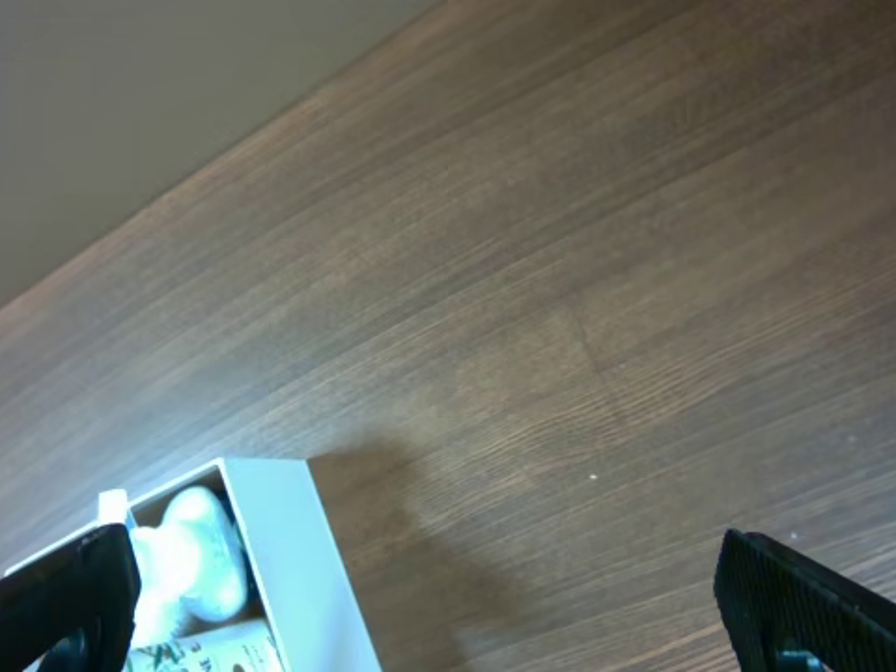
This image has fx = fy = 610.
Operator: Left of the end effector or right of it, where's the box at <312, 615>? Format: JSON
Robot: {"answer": "left"}
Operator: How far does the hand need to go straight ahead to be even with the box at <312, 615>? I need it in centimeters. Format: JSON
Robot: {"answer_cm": 19.3}
